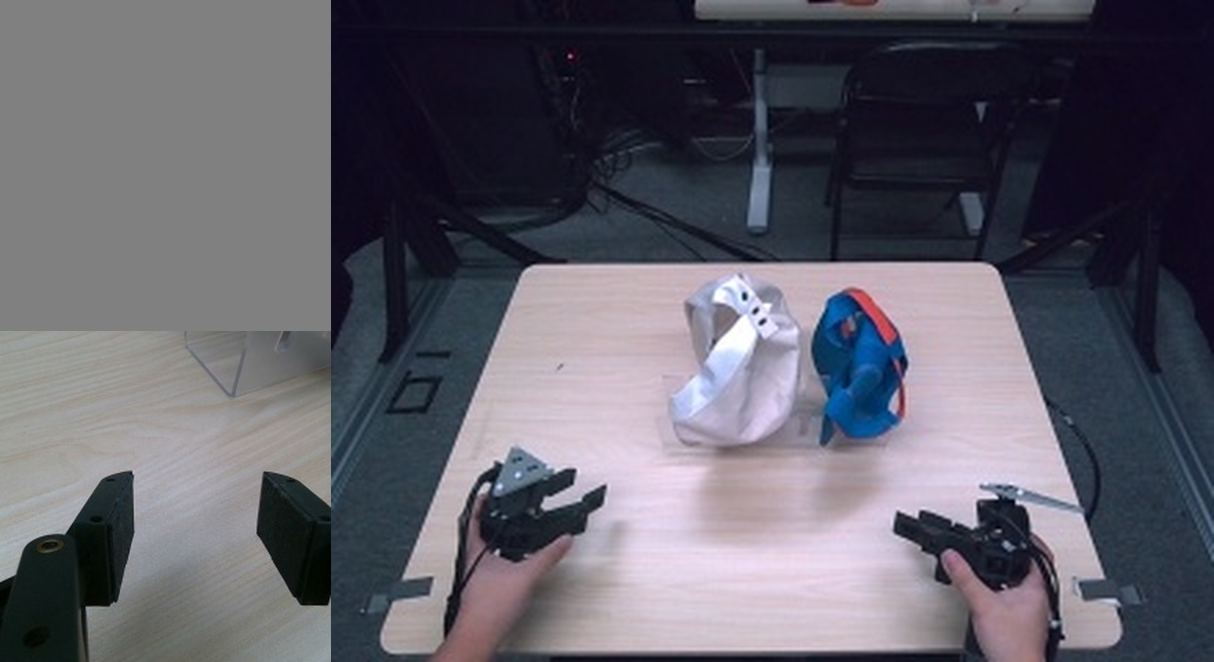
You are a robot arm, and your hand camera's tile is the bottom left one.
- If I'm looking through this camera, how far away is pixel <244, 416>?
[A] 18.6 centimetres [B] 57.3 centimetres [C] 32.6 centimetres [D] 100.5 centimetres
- [A]
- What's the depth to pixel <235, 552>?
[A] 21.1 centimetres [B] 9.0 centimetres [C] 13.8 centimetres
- [C]
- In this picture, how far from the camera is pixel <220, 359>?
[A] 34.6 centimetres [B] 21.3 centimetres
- [B]
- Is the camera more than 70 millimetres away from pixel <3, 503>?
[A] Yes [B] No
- [A]
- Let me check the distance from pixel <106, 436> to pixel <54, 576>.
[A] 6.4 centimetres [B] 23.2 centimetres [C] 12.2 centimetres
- [C]
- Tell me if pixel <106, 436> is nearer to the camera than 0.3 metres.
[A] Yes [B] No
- [A]
